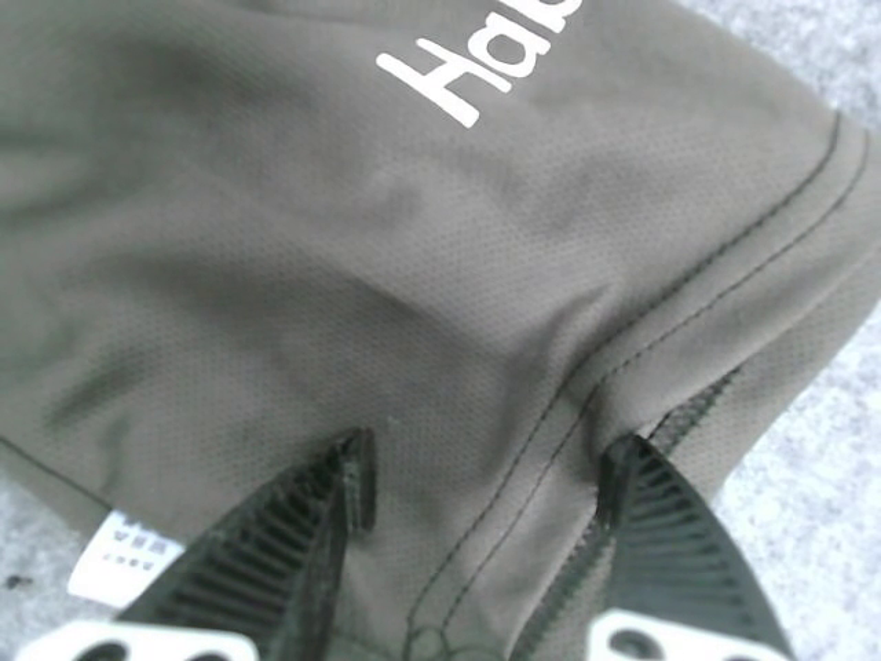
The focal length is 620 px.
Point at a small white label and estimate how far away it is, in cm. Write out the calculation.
Pixel: (124, 562)
Opposite edges: (105, 604), (144, 528)
Size in the image = √((144 - 105)² + (604 - 528)²) = 85 px
True size ≈ 1.7 cm
Depth = focal length × true size / size in the image = 620 × 1.7 / 85 = 12.4 cm
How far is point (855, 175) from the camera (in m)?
0.13
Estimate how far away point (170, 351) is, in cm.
12.5
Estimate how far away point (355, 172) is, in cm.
12.0
